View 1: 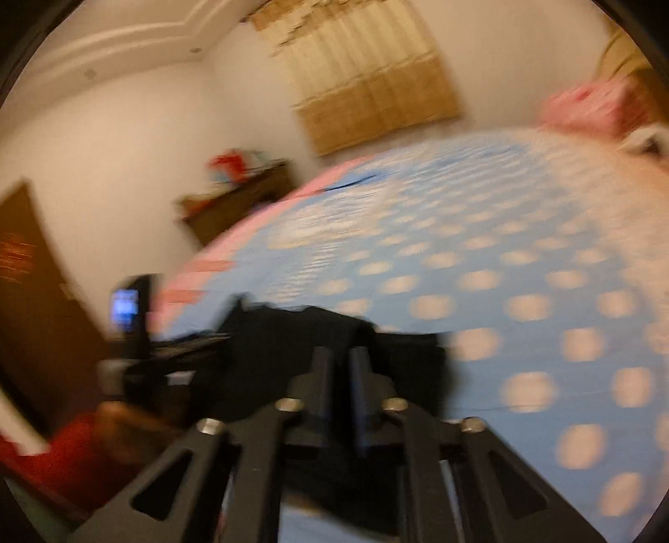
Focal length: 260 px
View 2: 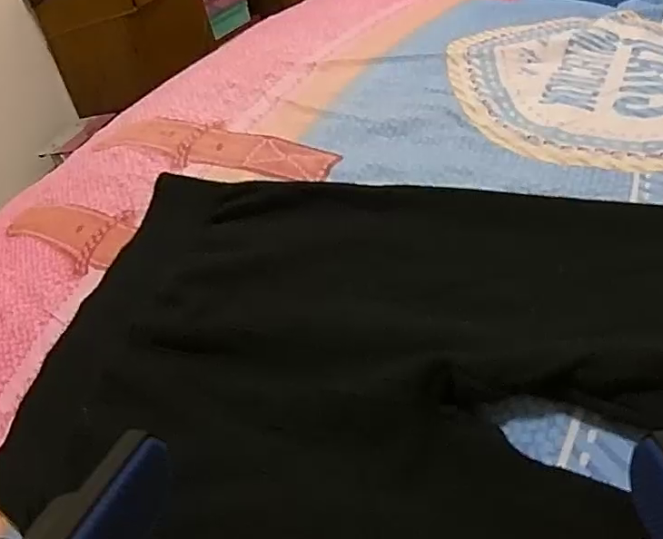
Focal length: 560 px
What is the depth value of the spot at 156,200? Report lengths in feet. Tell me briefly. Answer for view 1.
The depth of the spot at 156,200 is 6.2 ft.
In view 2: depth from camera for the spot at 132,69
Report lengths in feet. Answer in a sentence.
The distance between the camera and the spot at 132,69 comes out to 5.7 ft.
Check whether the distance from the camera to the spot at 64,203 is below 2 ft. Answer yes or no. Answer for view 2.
yes
